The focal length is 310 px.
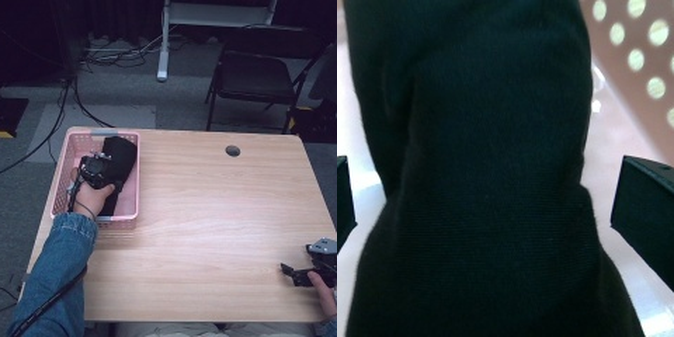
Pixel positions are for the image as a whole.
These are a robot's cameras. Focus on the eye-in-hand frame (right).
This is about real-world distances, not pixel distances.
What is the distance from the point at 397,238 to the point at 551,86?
0.175ft

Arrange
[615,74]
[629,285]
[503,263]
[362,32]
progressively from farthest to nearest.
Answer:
[615,74]
[629,285]
[362,32]
[503,263]

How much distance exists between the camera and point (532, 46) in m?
0.08

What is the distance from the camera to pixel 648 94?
141 mm

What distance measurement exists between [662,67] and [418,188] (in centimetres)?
10.9

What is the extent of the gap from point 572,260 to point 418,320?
1.39 inches

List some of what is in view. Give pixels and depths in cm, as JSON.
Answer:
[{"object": "black cloth", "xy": [476, 174], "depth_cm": 6.8}]

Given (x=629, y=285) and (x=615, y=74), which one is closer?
(x=629, y=285)

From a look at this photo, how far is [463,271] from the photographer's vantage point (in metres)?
0.06

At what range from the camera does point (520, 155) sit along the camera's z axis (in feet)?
0.23

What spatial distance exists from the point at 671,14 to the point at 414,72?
9.5 cm

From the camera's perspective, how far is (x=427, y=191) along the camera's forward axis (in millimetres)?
70

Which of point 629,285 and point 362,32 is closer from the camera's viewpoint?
point 362,32

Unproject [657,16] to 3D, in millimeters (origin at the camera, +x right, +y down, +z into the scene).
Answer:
(56, -57, 123)

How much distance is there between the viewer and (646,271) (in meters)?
0.13

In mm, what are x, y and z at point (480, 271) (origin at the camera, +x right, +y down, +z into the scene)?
(-5, 21, 63)

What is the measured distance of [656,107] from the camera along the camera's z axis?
0.457 feet

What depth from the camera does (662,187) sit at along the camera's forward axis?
8.5 cm
